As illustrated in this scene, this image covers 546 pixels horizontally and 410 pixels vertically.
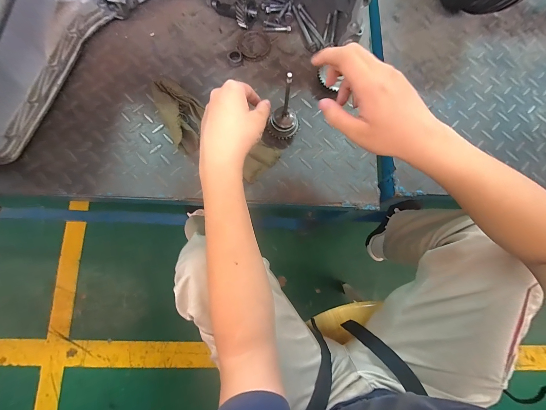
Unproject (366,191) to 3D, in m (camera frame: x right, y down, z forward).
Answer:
(0.157, -0.022, 0.400)

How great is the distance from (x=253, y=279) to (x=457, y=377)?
0.408 metres

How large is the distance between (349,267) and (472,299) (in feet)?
1.887

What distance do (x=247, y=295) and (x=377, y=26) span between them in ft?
1.822

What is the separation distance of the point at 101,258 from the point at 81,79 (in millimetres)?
823

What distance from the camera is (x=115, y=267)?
1.003 metres

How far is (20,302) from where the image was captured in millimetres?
993

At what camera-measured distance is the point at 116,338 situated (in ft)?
3.258

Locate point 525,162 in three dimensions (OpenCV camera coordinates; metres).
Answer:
(0.437, -0.074, 0.414)

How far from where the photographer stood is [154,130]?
418mm

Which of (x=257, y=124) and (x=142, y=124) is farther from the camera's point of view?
(x=142, y=124)

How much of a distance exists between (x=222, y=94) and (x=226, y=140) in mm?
59

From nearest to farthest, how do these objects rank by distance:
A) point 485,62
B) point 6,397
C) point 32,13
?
point 32,13 → point 485,62 → point 6,397

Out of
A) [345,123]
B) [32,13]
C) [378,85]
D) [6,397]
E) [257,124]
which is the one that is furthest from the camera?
[6,397]

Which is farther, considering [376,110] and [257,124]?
[257,124]

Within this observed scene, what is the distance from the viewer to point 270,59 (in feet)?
1.462

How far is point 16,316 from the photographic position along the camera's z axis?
98.4 cm

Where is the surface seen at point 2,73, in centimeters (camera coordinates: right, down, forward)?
(-39.9, -19.4, 35.2)

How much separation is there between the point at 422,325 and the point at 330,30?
58.1 cm

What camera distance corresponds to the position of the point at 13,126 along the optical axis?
0.380m

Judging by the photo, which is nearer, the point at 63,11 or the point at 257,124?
the point at 257,124

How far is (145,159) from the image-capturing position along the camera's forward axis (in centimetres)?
40.6

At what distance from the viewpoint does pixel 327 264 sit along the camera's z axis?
101.1 centimetres
